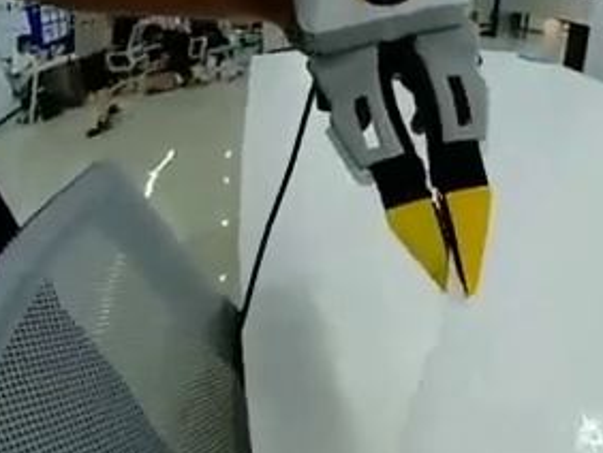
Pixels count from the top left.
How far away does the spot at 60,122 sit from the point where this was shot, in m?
About 4.512 m.
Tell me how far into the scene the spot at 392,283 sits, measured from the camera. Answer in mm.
About 392 mm.
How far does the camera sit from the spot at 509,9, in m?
About 5.123 m.
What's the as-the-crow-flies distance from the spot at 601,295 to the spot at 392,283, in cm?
About 20.0 cm.
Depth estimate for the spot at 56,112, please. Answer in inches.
About 186.7 in.
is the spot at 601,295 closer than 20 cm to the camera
No.
